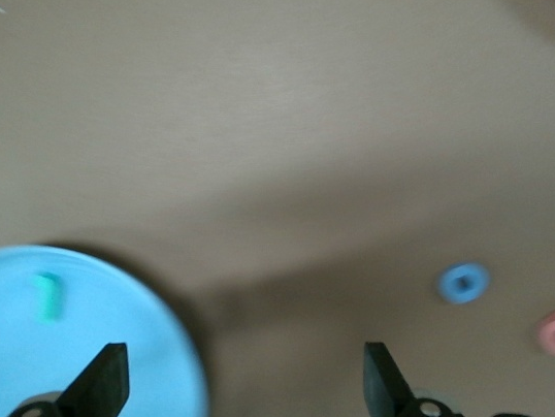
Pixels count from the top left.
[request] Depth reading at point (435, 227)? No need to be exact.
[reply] 258 millimeters
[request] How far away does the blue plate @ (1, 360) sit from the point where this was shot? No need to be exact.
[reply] 269 millimeters
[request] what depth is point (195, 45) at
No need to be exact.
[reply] 243 millimeters
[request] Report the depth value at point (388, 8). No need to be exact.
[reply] 238 millimeters
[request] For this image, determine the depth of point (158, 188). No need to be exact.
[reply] 257 millimeters
